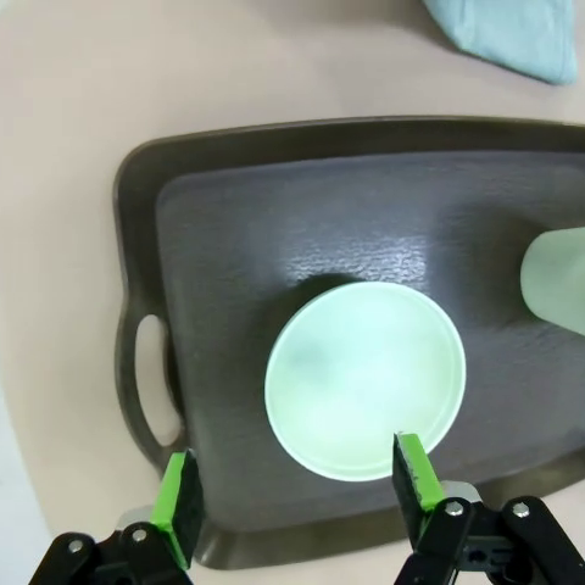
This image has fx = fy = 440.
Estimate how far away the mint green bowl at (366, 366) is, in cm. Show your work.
Actual size: about 12.0 cm
Opposite edges: (365, 283), (365, 480)
Size in the image = 480 - 283 = 197 px
Distance from the camera = focal length * actual size / size in the image = 440 * 12.0 / 197 = 26.8 cm
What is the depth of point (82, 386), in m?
0.276
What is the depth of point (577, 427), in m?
0.353
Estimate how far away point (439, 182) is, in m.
0.295
